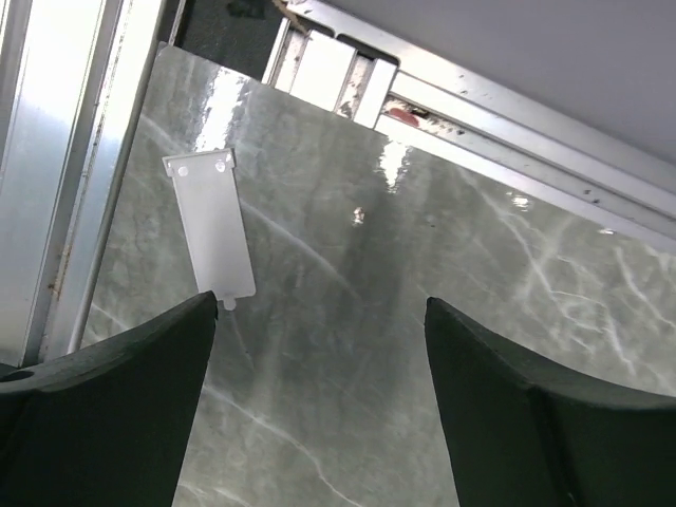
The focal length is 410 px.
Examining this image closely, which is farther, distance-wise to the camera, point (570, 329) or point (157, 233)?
point (570, 329)

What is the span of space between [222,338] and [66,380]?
113 mm

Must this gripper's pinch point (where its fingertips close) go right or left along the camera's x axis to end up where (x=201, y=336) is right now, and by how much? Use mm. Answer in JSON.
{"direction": "left", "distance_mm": 37}

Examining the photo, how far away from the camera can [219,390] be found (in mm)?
189

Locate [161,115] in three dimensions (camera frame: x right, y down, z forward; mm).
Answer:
(-67, -54, 157)

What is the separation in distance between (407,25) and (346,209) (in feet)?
0.270

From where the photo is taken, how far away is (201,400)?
0.190m

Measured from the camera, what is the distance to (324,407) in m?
0.196

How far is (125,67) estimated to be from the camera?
0.151 m

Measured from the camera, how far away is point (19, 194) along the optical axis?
15.8 centimetres

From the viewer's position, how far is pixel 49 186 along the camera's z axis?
0.158 m

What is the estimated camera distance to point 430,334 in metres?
0.143

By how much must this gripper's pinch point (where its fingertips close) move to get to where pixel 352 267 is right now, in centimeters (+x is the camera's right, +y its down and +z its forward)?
(1.3, -1.3, 2.9)

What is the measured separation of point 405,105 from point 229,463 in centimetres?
18.8

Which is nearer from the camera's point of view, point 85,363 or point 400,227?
point 85,363

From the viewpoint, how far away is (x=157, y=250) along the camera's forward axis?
170 mm

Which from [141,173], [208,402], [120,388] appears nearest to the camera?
[120,388]

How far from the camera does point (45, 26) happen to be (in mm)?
144

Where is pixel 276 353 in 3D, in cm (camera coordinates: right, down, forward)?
(-2.7, 4.4, 18.6)

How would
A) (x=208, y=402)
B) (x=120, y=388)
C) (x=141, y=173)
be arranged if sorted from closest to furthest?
(x=120, y=388), (x=141, y=173), (x=208, y=402)

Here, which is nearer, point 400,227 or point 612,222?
point 400,227

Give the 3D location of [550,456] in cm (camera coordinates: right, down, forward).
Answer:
(3.3, 3.1, 6.3)

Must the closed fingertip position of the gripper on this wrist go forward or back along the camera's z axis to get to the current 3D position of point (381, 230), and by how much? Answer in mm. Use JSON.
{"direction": "forward", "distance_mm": 26}

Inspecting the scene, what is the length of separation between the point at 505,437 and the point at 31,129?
0.183 meters

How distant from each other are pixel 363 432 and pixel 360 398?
1.9cm

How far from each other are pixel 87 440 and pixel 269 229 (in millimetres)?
110

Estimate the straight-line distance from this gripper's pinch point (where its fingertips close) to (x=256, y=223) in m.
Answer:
0.046
